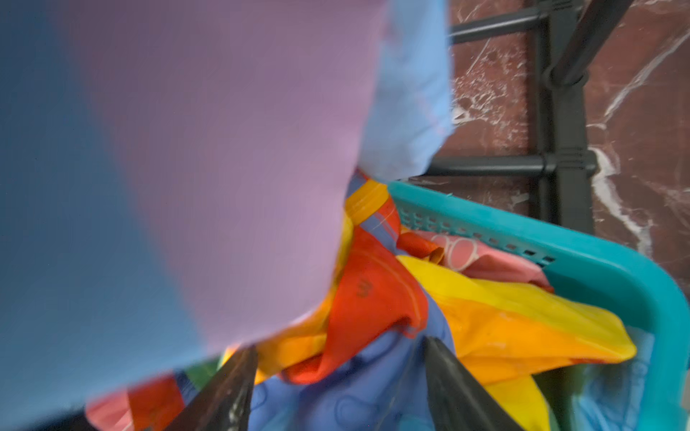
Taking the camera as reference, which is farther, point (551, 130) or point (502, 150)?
point (502, 150)

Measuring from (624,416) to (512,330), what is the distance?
0.196ft

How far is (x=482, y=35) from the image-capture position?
10.86 inches

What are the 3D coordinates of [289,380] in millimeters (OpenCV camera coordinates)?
(-21, 66, 102)

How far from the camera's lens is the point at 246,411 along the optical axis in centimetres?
8.5

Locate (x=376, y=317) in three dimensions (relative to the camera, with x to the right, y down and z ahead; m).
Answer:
(0.015, 0.040, 0.098)

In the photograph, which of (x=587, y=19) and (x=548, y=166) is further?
(x=548, y=166)

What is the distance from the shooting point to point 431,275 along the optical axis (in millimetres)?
147

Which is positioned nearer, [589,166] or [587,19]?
[587,19]

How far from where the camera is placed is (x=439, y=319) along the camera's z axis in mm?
114

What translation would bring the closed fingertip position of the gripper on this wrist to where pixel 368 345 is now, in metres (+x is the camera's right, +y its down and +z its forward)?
(0.011, 0.000, 0.004)

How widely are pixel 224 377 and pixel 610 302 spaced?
210 millimetres

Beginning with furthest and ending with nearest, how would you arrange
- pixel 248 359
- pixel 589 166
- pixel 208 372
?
1. pixel 589 166
2. pixel 208 372
3. pixel 248 359

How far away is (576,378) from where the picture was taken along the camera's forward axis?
13.4cm

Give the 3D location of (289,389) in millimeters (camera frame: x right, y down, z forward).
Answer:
(-22, 72, 105)

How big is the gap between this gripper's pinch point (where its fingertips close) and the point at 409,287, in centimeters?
3.9

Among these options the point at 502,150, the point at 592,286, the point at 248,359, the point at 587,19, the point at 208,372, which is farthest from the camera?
the point at 502,150

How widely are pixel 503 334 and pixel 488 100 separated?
0.252 m

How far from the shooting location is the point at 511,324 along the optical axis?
0.128 metres

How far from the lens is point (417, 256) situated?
0.586 ft

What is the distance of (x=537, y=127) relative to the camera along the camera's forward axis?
9.20 inches

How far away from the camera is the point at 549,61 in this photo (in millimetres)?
234

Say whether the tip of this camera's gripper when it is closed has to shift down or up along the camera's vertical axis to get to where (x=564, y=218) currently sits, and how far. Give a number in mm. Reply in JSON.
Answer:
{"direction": "up", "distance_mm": 46}

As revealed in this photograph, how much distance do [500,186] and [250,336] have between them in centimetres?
27.6

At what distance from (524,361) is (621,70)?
0.968 ft

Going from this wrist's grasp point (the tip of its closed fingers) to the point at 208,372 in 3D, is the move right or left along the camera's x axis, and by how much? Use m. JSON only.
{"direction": "left", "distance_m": 0.070}

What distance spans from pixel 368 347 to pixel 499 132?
0.889ft
